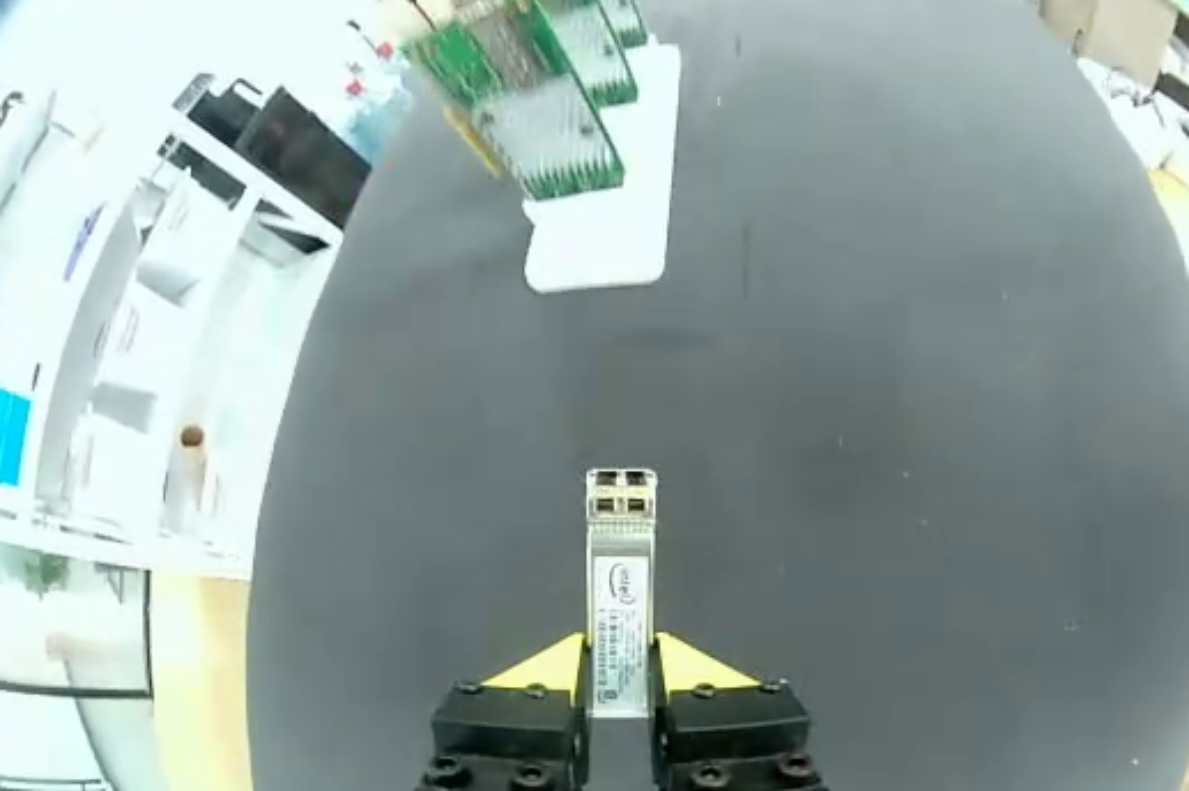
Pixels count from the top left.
Which sits in front relative to the camera, the slim silver metal optical module or the white stand? Answer: the slim silver metal optical module
How wide should I open the fingers to get around the slim silver metal optical module? Answer: 1.5 centimetres
